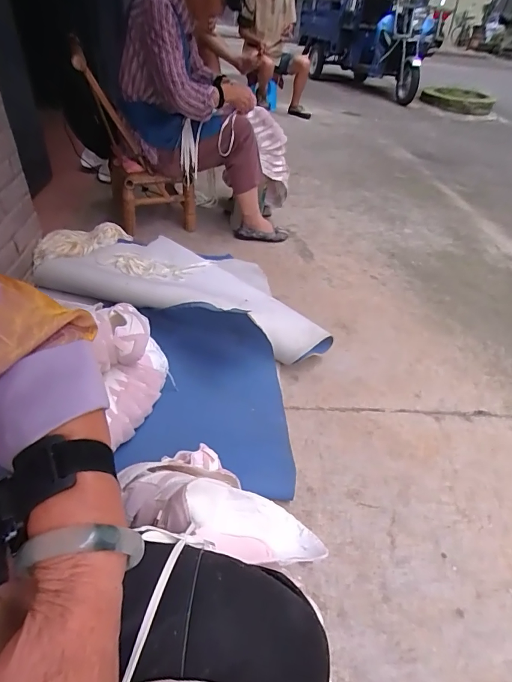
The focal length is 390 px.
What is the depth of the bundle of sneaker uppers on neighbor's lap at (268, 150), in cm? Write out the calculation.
Edge pixels: (263, 108), (284, 185)
Real size ≈ 30.1 cm
Size in the image = sqrt((284 - 263)^2 + (185 - 108)^2) = 80 px
Depth = focal length * real size / size in the image = 390 * 30.1 / 80 = 146.7 cm
